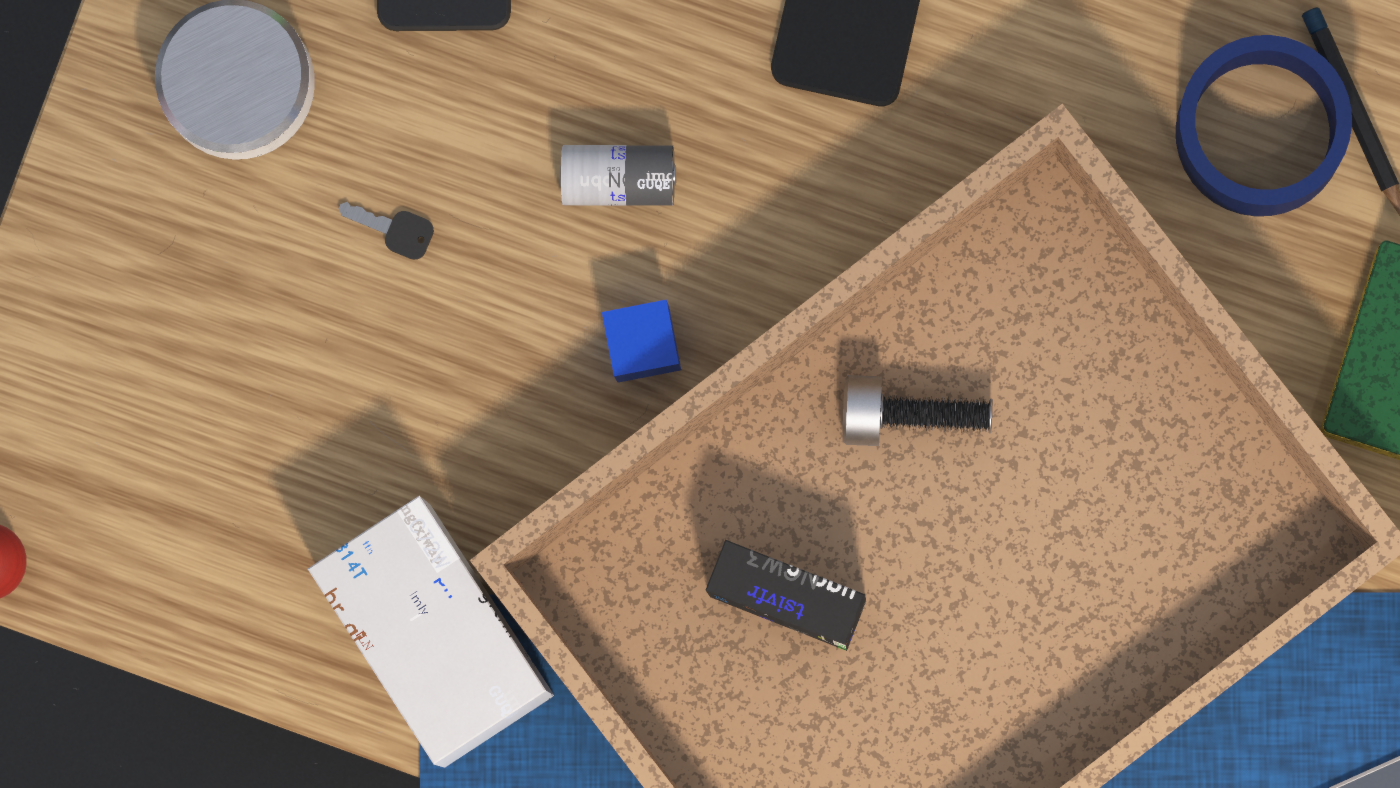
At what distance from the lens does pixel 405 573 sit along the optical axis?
286.5 cm

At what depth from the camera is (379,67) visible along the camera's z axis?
2.96 meters

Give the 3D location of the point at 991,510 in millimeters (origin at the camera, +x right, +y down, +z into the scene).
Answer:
(159, 63, 2921)

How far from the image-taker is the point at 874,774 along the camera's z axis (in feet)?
9.55

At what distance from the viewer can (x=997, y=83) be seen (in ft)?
9.68

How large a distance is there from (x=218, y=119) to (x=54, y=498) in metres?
0.23

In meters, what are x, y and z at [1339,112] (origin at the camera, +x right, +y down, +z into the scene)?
(0.345, -0.152, 2.892)

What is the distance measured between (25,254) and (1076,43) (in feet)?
1.94

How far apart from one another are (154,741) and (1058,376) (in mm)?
885

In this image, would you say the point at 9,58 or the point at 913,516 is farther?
the point at 9,58

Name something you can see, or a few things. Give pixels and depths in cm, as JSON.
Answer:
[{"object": "box", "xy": [430, 632], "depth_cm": 286.1}, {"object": "can", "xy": [234, 79], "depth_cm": 293.1}]

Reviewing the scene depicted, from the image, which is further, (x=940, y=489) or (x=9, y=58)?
(x=9, y=58)

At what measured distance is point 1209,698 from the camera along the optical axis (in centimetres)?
283.5

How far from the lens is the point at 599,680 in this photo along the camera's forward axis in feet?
9.58

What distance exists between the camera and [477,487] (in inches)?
115.72

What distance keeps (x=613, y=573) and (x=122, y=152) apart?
1.179ft

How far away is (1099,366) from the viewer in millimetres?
2926
